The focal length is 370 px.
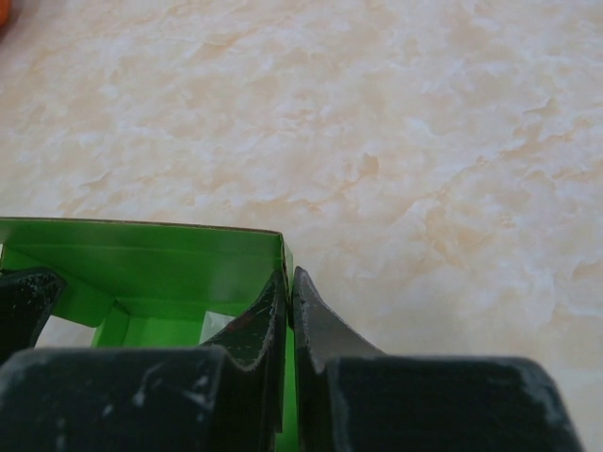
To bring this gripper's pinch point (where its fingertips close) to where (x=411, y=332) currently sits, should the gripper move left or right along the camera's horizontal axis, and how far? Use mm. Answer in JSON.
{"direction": "right", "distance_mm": 66}

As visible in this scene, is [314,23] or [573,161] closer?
[573,161]

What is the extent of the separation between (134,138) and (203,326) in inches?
7.21

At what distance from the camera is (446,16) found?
336 mm

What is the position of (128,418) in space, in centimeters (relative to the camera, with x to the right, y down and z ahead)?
(-1.4, 1.6, 3.0)

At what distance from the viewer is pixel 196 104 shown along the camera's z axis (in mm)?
322

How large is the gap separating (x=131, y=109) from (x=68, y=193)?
94mm

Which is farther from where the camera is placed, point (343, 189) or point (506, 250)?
point (343, 189)

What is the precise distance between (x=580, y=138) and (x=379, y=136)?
0.139 m

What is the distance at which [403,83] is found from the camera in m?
0.303

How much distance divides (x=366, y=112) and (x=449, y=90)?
0.069 meters

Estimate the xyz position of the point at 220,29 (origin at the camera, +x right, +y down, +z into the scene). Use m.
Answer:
(-0.082, -0.201, 0.370)

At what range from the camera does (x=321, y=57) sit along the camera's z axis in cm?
33.1

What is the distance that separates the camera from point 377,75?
311 millimetres

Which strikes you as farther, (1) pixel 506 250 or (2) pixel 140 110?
(2) pixel 140 110

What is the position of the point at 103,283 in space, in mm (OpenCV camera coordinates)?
(-104, 29, 192)

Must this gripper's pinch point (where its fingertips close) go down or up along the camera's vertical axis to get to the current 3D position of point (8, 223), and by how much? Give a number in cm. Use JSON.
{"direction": "up", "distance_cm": 2.2}

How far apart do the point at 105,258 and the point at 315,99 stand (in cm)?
21.1

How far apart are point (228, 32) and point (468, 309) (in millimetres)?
334

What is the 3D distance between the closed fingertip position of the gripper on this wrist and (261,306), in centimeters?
4.6

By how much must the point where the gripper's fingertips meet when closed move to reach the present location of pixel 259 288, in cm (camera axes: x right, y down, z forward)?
(-1.7, 1.0, 3.6)

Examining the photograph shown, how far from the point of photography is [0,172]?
12.33 inches

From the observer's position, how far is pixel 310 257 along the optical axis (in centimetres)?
24.0

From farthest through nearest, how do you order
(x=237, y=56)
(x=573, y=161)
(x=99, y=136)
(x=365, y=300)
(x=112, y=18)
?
(x=112, y=18) > (x=237, y=56) > (x=99, y=136) > (x=573, y=161) > (x=365, y=300)

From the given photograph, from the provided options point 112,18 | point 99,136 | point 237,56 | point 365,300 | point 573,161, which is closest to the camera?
point 365,300

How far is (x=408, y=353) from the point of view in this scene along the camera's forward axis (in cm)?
20.5

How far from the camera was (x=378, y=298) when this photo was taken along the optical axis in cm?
22.2
